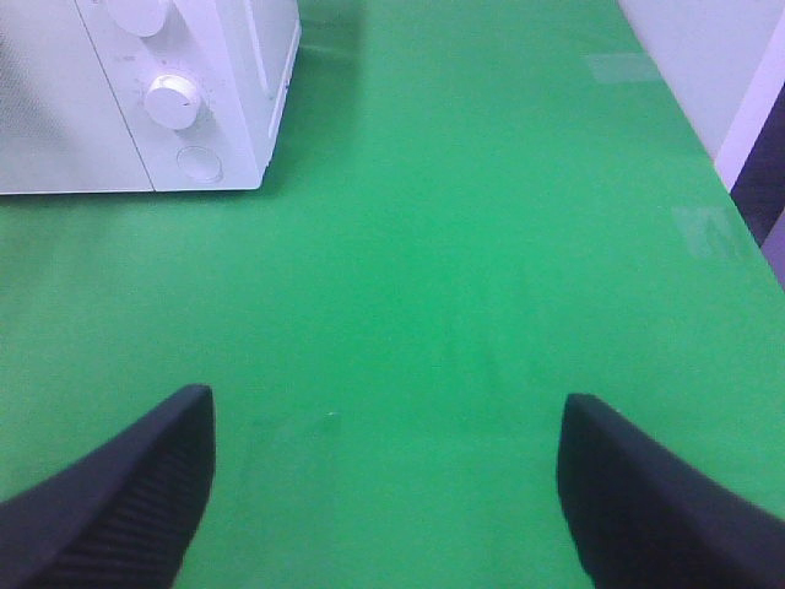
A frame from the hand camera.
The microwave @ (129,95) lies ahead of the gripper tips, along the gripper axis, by 37 centimetres.
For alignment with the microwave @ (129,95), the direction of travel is left.
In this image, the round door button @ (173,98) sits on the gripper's left.
